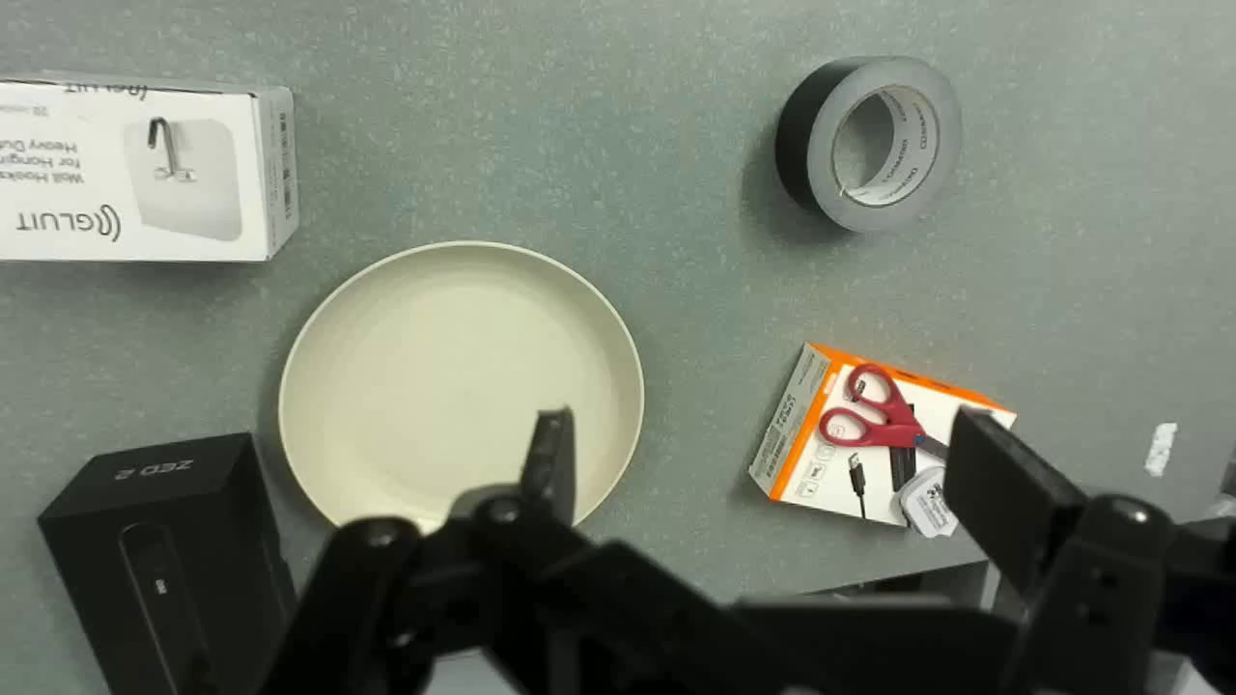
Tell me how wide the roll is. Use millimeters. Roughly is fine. approximately 125 mm
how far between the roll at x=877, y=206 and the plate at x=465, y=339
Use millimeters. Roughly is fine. approximately 307 mm
